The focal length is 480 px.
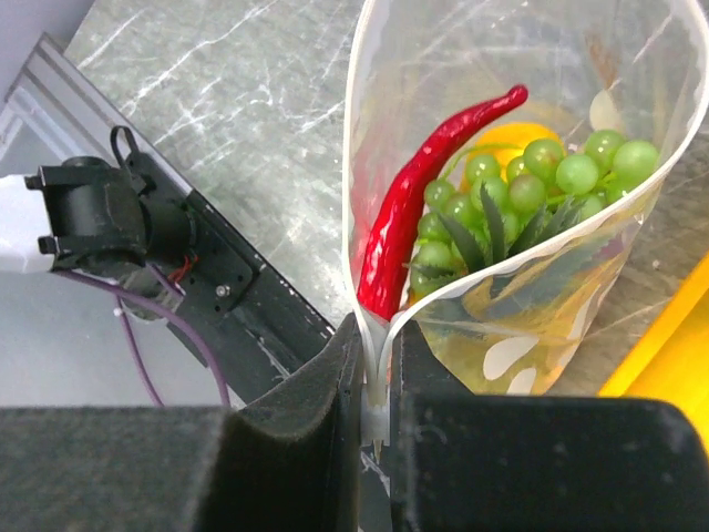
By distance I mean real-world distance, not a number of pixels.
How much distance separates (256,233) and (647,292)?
0.35 metres

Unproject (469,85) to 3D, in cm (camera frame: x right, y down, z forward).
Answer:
(9.9, -15.5, 40.3)

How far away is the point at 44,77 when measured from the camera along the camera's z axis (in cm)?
59.0

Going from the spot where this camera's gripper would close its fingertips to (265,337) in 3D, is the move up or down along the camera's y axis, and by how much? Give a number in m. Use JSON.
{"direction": "down", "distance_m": 0.051}

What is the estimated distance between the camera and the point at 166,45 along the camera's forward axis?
526 millimetres

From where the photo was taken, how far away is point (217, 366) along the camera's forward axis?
487 millimetres

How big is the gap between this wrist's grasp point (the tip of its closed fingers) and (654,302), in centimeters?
29.8

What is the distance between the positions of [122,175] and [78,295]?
230mm

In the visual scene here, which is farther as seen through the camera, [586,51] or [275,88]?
[275,88]

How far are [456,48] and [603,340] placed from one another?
274 millimetres

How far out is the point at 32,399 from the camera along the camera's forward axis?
0.60 metres

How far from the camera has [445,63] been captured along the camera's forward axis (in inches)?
16.12

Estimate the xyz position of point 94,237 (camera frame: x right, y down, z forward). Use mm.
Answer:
(-192, -21, 378)

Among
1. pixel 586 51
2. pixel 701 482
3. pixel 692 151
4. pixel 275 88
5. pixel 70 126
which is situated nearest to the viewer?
pixel 701 482

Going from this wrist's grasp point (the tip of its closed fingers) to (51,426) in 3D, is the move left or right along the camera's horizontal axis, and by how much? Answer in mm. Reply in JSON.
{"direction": "left", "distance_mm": 31}

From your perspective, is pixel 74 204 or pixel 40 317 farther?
pixel 40 317

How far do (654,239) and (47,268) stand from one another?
457 mm

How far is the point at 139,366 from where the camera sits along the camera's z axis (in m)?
0.53

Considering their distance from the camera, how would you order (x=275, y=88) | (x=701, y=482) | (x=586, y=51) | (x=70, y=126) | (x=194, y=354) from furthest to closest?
(x=70, y=126)
(x=194, y=354)
(x=275, y=88)
(x=586, y=51)
(x=701, y=482)

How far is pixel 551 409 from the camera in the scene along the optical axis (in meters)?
0.03

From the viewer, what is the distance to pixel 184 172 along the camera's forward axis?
518 mm

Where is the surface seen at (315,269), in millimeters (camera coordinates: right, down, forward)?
(-36, 4, 460)

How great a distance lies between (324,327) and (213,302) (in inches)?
4.68

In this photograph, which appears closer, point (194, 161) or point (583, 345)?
point (583, 345)

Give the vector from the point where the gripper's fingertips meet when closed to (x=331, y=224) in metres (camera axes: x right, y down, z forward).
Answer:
(-0.030, -0.057, 0.304)

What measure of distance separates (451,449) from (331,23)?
1.593 ft

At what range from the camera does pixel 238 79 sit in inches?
19.38
